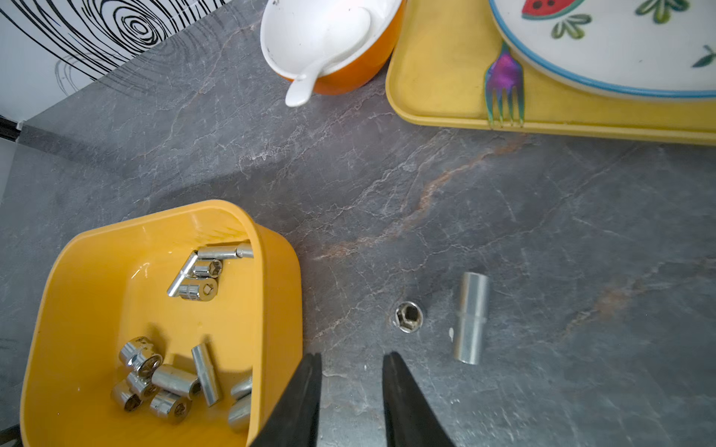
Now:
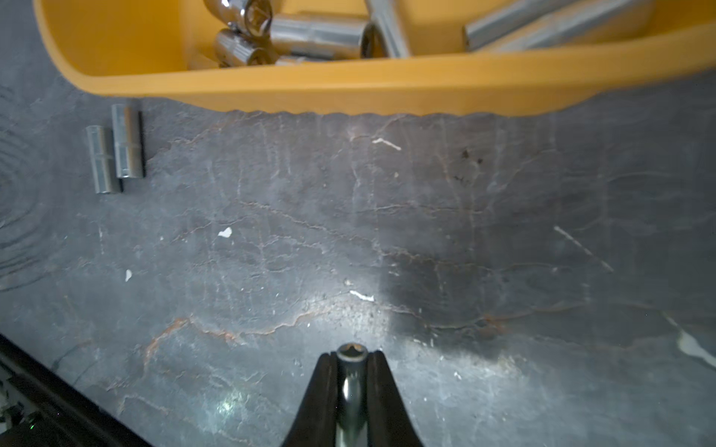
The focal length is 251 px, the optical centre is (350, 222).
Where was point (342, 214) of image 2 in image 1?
out of view
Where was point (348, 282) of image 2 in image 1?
out of view
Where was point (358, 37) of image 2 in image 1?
[189, 390]
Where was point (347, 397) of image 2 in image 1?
out of view
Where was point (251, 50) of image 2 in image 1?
[144, 386]
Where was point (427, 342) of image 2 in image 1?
out of view
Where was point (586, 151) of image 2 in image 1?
out of view
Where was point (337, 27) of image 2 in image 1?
[181, 382]
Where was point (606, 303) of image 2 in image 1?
out of view
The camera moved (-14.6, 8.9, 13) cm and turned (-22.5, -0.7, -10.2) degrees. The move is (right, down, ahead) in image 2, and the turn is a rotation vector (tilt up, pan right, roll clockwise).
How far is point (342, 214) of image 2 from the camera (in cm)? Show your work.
In image 1: out of view, so can't triangulate
Depth ≈ 13.4 cm
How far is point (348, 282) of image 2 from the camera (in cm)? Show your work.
In image 1: out of view, so can't triangulate
Depth ≈ 13.5 cm
